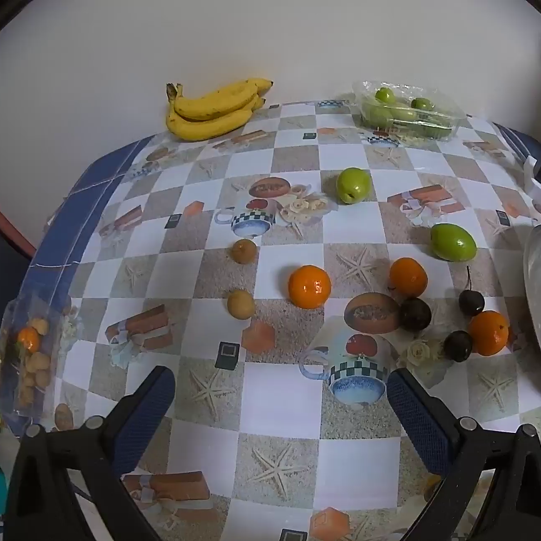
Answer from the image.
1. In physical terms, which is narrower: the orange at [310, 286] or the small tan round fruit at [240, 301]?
The small tan round fruit
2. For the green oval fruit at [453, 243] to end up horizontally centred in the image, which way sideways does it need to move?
Left
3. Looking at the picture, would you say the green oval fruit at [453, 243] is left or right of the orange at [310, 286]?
Right
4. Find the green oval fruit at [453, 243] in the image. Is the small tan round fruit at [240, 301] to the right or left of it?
Left
